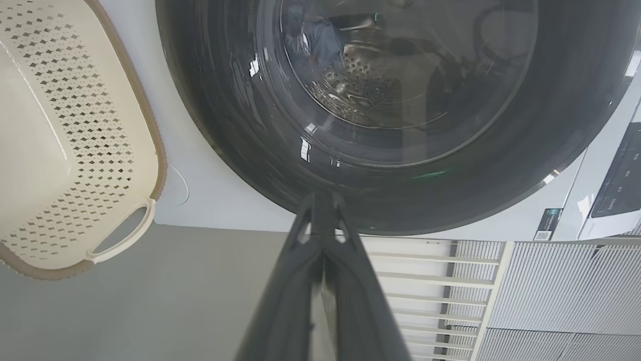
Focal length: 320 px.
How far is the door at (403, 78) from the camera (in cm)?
32.2
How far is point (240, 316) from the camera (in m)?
0.86
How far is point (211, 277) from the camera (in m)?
0.75
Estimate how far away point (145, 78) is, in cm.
40.8
